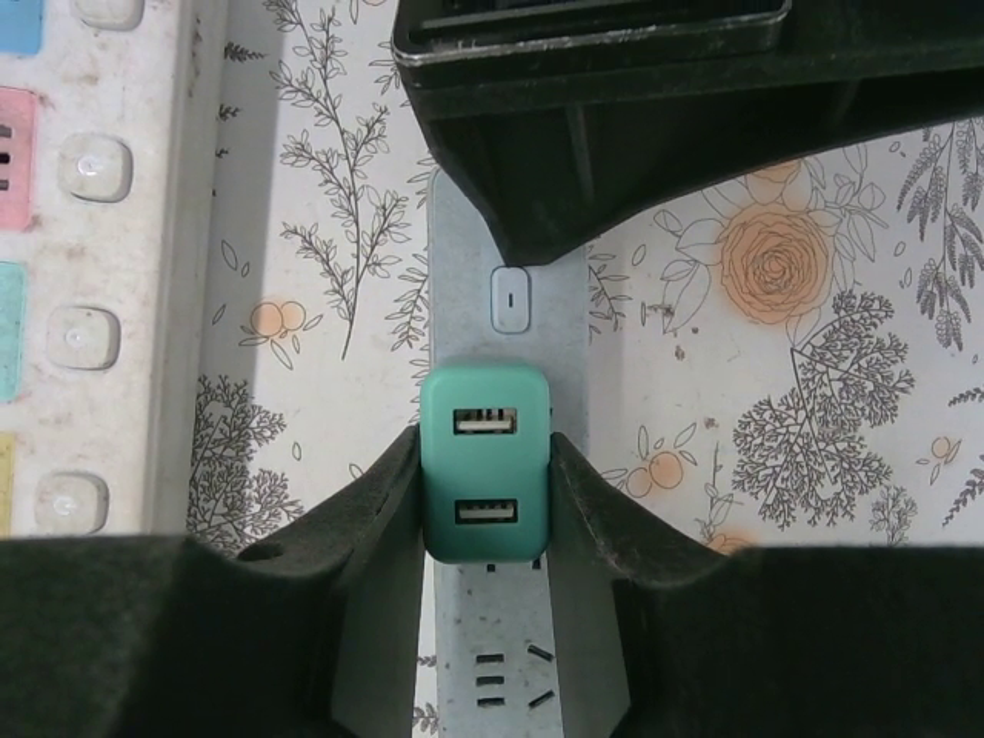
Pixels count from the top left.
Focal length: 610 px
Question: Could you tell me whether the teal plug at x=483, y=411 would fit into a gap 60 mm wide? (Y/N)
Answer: Y

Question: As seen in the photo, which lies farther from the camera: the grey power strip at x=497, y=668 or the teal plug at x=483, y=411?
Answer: The grey power strip

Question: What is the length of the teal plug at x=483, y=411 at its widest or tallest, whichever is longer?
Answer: Approximately 39 mm

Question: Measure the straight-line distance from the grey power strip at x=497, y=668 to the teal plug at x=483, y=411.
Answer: Approximately 90 mm

